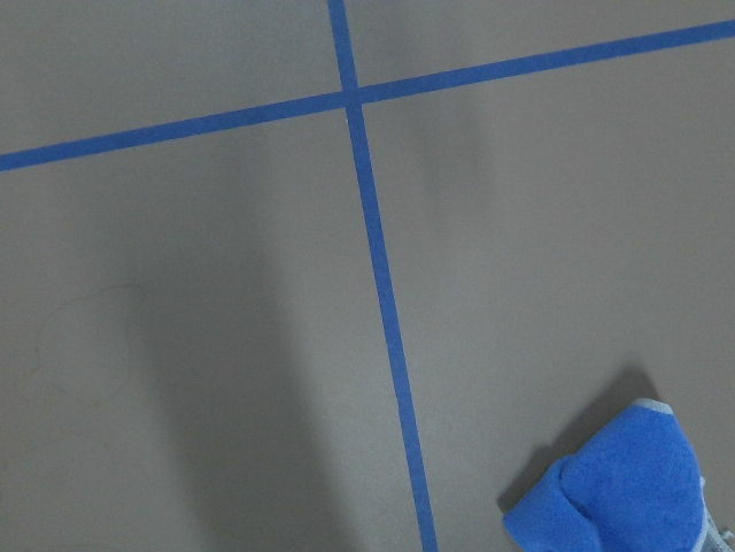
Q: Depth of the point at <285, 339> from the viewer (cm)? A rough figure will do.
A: 34 cm
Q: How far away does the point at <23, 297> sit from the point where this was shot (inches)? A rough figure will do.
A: 13 in
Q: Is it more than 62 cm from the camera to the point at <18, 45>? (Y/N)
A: N
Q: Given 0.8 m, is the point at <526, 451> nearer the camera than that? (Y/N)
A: Y
